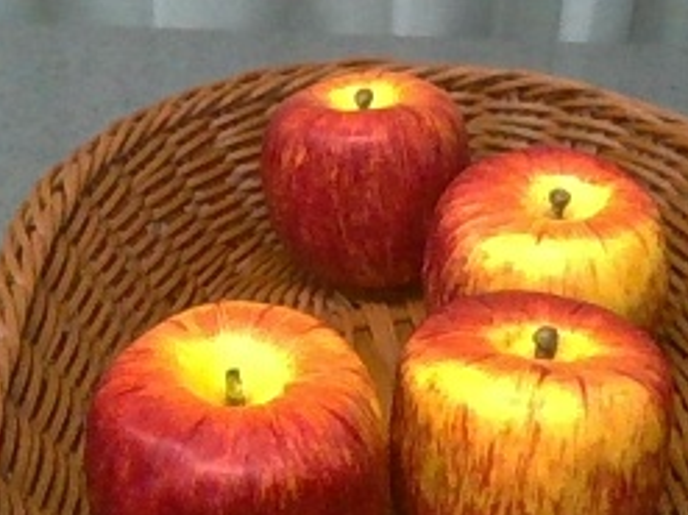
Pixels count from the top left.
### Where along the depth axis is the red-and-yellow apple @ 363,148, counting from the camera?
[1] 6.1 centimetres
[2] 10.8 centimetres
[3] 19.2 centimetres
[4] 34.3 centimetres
4

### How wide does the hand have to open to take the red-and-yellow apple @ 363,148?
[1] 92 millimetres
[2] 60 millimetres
2

